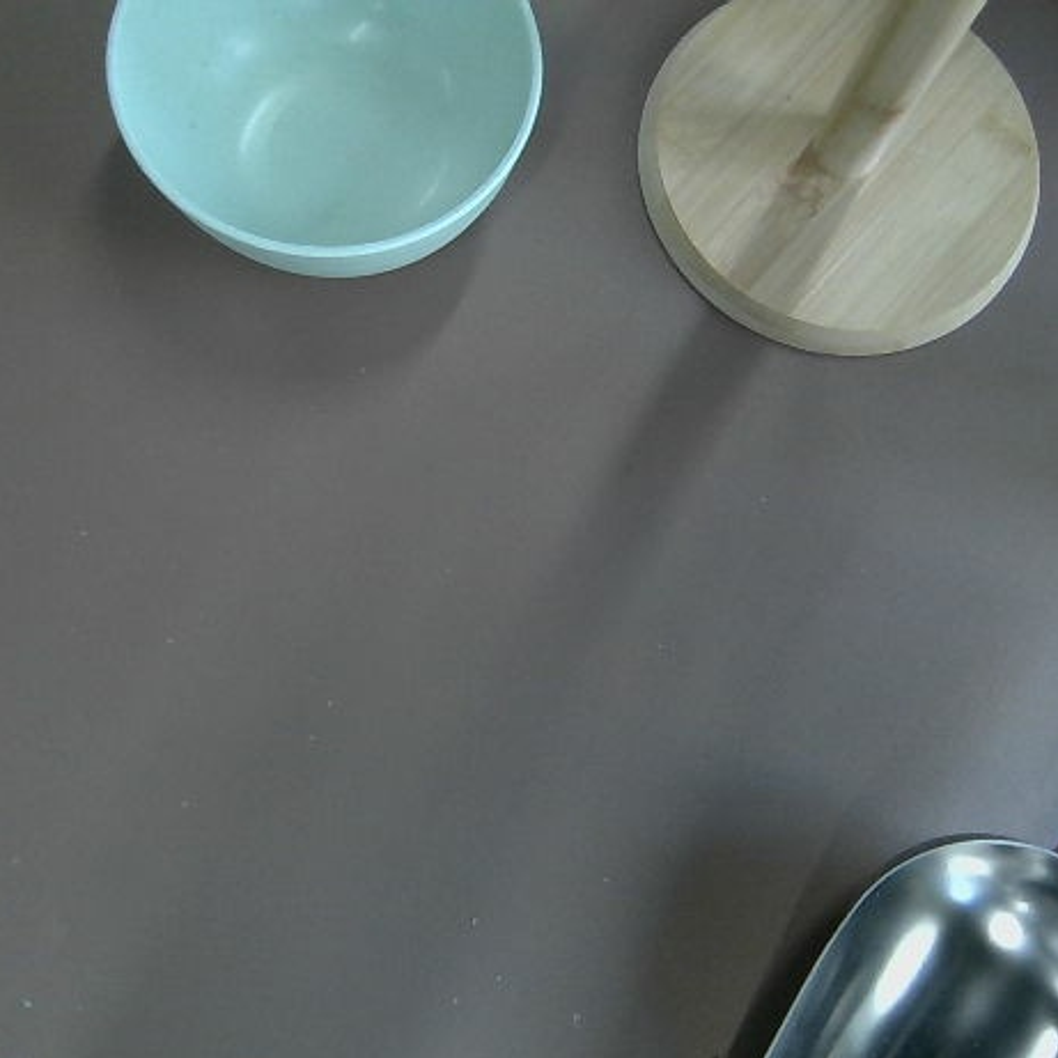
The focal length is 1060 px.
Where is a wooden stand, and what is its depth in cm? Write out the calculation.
Location: (838, 161)
Opposite edges: (641, 177), (1036, 177)
Span in pixels = 1036 - 641 = 395 px
True span ~ 14.6 cm
Depth = focal length * true span / span in pixels = 1060 * 14.6 / 395 = 39.2 cm
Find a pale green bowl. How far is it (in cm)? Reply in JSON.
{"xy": [333, 136], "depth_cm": 37.9}
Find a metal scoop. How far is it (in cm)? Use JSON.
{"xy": [992, 974], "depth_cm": 32.4}
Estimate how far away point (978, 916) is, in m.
0.324
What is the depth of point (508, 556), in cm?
35.9
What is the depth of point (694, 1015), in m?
0.333
